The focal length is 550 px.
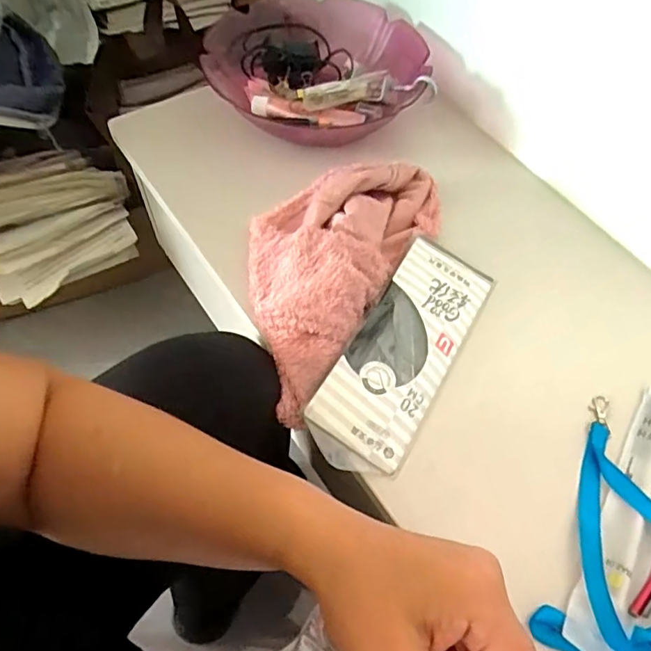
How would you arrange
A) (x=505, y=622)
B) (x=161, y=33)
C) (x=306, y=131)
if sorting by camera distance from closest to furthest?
1. (x=505, y=622)
2. (x=306, y=131)
3. (x=161, y=33)

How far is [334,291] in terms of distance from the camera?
1.527 ft

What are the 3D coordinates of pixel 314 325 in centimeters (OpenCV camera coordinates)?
(-0.8, 0.0, 45.2)

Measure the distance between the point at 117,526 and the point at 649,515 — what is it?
14.19 inches

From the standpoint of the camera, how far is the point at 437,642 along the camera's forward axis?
0.227 metres

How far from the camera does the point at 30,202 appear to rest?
914 millimetres

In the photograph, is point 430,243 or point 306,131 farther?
point 306,131

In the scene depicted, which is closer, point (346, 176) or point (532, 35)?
point (346, 176)

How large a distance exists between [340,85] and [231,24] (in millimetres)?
463

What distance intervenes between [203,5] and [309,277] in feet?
8.101

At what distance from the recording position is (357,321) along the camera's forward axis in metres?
0.464

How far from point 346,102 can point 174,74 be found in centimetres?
57.2

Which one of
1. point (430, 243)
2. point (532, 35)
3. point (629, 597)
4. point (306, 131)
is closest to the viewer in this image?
point (629, 597)

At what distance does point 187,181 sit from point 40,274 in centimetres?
27.2

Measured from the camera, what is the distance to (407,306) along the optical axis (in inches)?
18.78

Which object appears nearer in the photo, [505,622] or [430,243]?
[505,622]

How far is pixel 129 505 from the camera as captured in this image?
11.70 inches

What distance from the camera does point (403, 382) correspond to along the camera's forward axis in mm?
446

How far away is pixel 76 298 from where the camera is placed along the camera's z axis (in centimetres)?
116.1

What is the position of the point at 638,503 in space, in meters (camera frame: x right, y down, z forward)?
(0.230, 0.131, 0.395)

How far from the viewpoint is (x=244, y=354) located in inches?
18.80

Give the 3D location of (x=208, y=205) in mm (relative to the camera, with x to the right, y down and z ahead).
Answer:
(-188, -193, 907)

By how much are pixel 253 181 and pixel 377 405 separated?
0.545 metres
